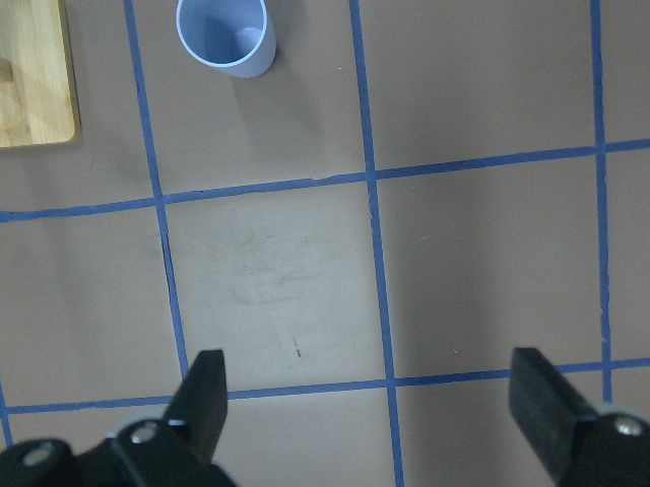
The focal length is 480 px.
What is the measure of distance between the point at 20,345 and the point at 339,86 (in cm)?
48.6

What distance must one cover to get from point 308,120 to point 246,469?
1.378 feet

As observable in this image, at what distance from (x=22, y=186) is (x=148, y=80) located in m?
0.193

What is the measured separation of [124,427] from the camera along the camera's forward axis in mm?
99

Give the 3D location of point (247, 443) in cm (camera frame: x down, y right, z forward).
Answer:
(24.3, -10.3, 57.1)

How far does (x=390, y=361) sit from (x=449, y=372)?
0.223 feet

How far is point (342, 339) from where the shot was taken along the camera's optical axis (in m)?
0.545

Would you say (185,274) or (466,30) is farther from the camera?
(185,274)

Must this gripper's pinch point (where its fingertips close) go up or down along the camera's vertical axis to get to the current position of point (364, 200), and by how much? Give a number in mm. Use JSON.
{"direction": "up", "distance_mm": 85}

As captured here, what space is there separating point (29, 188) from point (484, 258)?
0.521 meters

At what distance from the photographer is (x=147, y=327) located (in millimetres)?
558

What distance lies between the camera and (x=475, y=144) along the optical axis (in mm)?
505

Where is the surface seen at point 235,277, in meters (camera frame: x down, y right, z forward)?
(0.040, -0.112, 0.543)

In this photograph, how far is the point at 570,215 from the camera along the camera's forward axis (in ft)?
1.670

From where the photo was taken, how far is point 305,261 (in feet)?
1.754

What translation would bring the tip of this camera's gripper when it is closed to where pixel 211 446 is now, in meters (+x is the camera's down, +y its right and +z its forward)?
(0.017, -0.044, -0.031)

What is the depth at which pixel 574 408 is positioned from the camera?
108 millimetres

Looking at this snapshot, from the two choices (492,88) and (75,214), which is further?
(75,214)

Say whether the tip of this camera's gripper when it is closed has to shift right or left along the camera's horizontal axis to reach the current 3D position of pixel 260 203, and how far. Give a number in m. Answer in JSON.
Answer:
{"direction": "left", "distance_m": 0.092}

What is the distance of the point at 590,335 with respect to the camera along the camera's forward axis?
526 mm

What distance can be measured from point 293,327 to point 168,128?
0.263 metres

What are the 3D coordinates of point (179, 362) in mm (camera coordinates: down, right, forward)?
(143, -182, 562)

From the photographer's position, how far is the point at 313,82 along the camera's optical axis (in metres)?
0.507

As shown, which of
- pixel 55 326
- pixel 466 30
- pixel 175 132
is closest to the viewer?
pixel 466 30

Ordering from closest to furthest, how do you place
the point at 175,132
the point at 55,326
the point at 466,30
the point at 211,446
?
the point at 211,446 → the point at 466,30 → the point at 175,132 → the point at 55,326

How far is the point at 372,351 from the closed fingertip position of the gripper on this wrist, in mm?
397

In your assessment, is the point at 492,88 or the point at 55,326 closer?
the point at 492,88
